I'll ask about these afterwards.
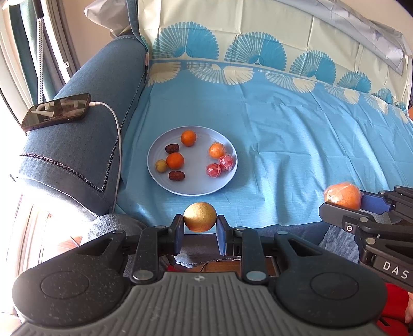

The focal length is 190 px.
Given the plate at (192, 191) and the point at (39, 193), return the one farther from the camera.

The plate at (192, 191) lies farther out.

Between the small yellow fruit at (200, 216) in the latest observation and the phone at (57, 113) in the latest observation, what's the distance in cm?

It comes to 35.6 centimeters.

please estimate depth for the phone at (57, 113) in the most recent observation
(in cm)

29.0 centimeters or so.

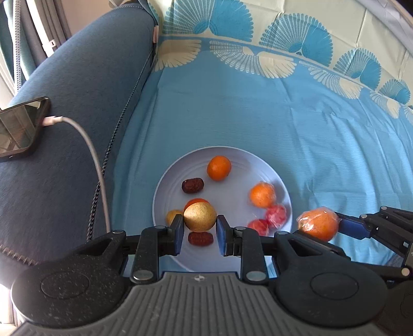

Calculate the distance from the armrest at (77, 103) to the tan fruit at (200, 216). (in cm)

21.1 centimeters or so.

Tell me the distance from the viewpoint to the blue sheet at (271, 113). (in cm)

I'd say 38.8 centimeters.

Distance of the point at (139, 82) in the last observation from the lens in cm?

Looks like 38.3 centimeters.

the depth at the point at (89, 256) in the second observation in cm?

Somewhere near 6.4 centimeters.

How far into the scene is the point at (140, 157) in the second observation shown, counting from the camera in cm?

30.0 centimeters, roughly.

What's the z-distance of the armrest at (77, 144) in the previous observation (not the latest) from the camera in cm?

The depth is 28.9 centimeters.

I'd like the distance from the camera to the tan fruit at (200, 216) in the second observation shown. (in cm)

14.5 centimeters.

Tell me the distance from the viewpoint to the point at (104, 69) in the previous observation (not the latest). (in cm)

About 42.7 centimeters from the camera.

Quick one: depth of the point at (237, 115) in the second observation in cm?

It's about 37.7 centimeters away.

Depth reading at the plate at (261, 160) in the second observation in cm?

About 29.7 centimeters from the camera.

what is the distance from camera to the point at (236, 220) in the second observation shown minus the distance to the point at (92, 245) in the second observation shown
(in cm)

19.4 centimeters.

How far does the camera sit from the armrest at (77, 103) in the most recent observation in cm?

20.2 centimeters or so.

